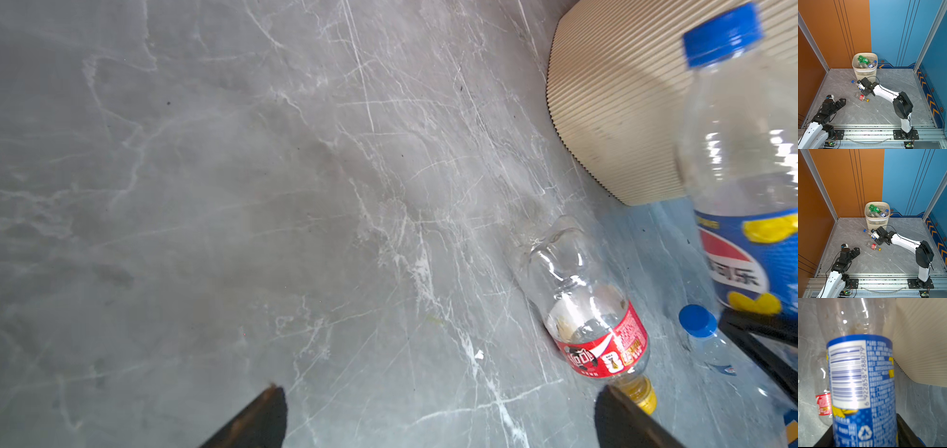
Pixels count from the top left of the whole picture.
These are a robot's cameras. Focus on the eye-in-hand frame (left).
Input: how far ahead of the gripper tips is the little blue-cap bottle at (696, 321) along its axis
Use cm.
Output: 20.4 centimetres
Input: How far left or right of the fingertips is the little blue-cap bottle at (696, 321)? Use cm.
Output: 28.1 centimetres to the right
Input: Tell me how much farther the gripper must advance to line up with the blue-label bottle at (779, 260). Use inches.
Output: 3.2 inches
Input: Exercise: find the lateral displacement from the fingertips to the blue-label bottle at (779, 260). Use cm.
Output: 18.1 centimetres to the right
